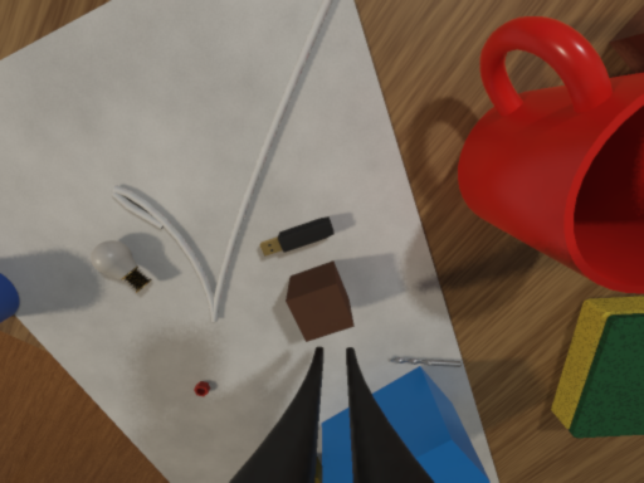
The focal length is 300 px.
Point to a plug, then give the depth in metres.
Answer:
(298, 237), 0.175 metres

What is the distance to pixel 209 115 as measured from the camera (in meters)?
0.16

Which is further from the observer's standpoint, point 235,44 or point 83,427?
point 83,427

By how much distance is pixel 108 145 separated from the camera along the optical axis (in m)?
0.17

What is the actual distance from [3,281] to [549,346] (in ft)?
1.23

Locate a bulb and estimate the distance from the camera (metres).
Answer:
(118, 263), 0.174 metres

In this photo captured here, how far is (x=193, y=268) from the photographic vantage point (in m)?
0.19

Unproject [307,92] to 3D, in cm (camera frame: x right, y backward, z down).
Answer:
(-0.8, -15.9, -7.8)

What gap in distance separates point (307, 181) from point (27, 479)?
218.0 centimetres

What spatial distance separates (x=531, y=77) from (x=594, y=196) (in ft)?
0.24

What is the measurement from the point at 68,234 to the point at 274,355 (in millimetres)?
153

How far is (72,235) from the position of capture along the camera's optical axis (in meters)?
0.18

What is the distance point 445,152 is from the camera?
0.564 feet

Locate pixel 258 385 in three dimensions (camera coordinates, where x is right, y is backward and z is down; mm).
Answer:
(-48, -231, 110)

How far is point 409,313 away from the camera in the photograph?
8.25 inches

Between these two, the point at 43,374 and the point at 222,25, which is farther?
the point at 43,374

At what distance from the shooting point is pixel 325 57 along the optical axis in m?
0.15

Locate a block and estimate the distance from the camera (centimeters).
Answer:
(318, 302), 17.0 centimeters

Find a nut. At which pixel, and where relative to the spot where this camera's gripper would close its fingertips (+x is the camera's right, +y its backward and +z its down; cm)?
(201, 389), offset (-9.8, -7.6, 5.5)

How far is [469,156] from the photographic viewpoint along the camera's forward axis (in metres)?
0.16

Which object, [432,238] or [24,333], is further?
[24,333]

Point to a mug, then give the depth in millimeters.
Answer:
(554, 152), 106 millimeters
